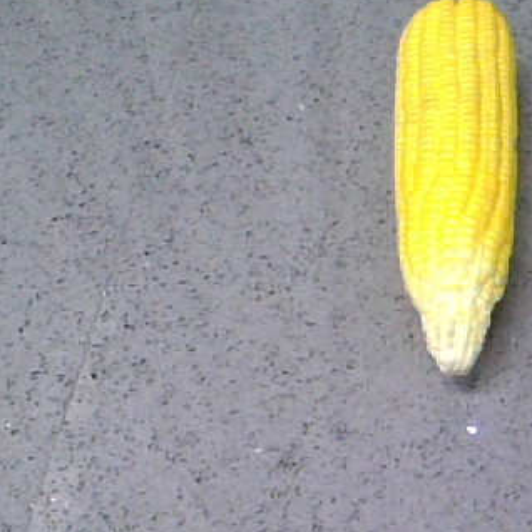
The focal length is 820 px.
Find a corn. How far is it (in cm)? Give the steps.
Location: (454, 169)
Edges: (395, 185), (516, 185)
Size in pixels = 516 - 395 = 121 px
Actual size ≈ 4.6 cm
Distance from the camera = focal length · actual size / size in pixels = 820 · 4.6 / 121 = 31.2 cm
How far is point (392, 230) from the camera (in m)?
0.349
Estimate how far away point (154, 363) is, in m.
0.315
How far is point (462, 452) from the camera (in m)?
0.293
